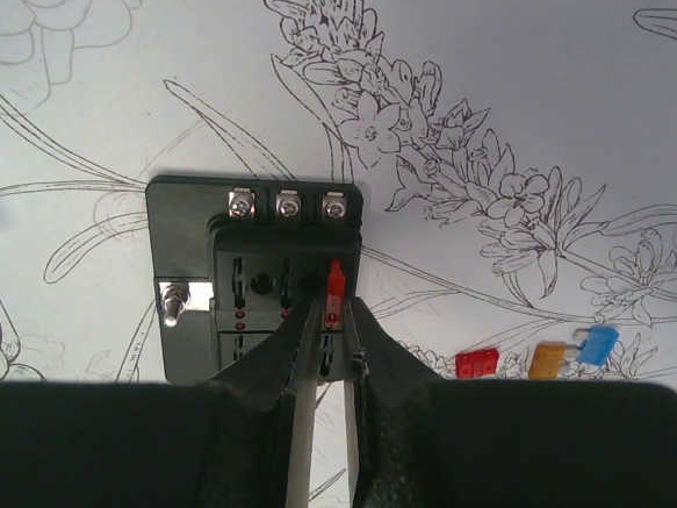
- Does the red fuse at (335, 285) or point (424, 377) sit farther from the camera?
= red fuse at (335, 285)
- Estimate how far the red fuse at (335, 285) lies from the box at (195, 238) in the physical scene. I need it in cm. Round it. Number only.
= 5
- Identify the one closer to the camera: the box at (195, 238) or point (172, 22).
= point (172, 22)
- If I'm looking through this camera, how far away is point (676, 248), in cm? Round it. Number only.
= 19
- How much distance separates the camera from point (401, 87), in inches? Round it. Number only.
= 6
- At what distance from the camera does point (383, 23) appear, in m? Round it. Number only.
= 0.13
